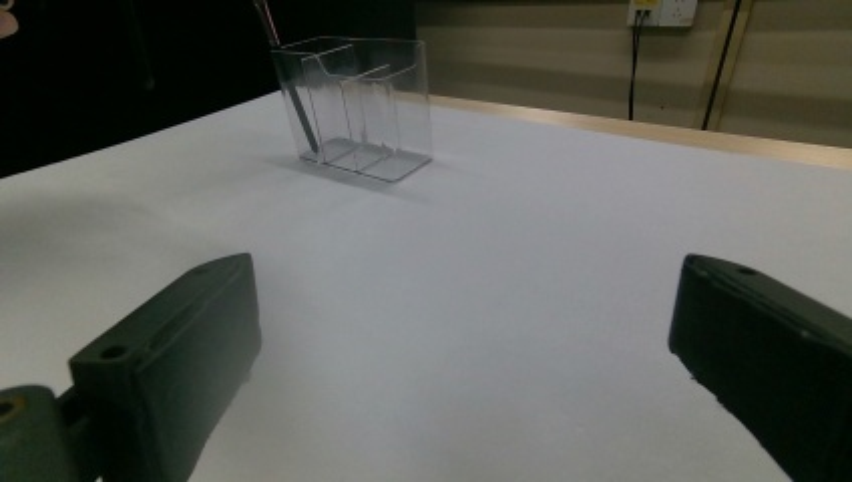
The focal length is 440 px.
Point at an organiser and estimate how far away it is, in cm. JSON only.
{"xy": [352, 79], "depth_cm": 32.8}
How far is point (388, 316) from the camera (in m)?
0.23
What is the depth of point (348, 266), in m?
0.27
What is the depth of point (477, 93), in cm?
167.1
